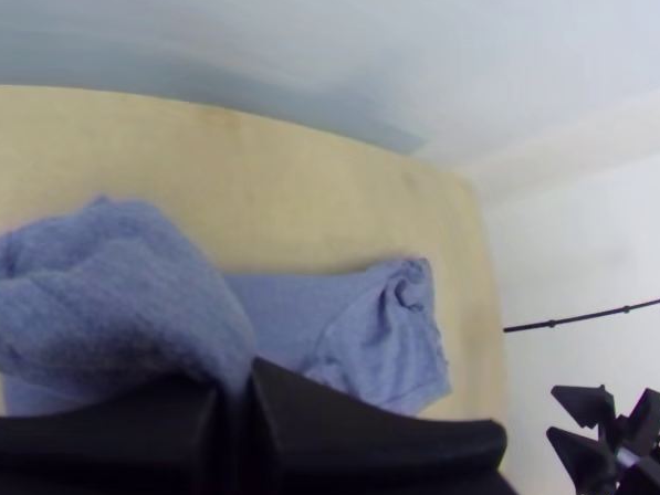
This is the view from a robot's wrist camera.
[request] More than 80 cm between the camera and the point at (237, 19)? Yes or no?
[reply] No
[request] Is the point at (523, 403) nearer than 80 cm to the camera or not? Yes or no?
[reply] No
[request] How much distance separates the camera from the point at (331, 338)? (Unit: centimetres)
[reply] About 31.1 cm
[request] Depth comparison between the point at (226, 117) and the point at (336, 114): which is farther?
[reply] The point at (336, 114)
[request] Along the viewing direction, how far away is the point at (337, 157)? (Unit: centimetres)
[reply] About 42.4 cm
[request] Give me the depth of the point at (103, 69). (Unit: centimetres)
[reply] About 34.3 cm
